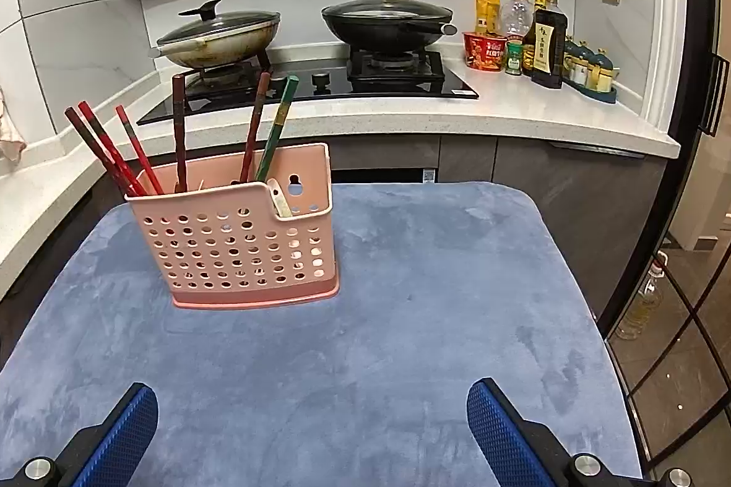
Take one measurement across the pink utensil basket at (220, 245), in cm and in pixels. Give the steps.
Real size ≈ 15.9 cm
Edge pixels: (224, 155), (245, 308)
Size in pixels = √((245 - 224)² + (308 - 155)²) = 154 px
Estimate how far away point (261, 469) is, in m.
0.27
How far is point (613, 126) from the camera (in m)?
0.60
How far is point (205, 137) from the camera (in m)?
0.68
